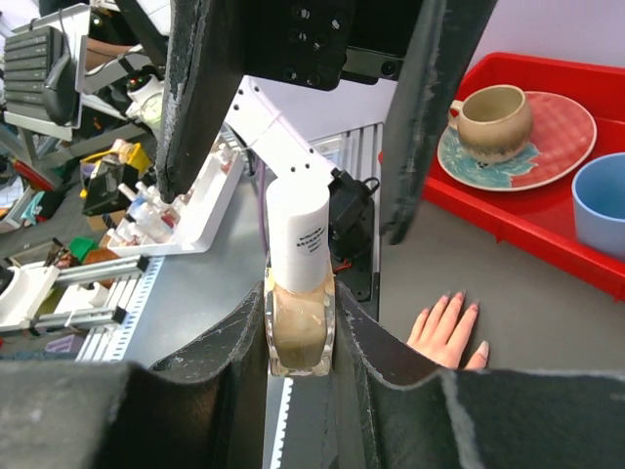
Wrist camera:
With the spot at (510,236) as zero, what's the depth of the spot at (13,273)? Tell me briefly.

Looks like 35.7 cm.

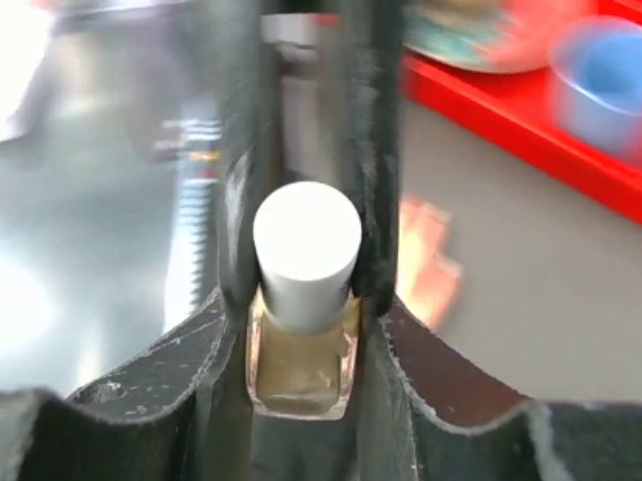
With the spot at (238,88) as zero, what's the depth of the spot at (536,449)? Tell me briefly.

Looks like -5.4 cm.

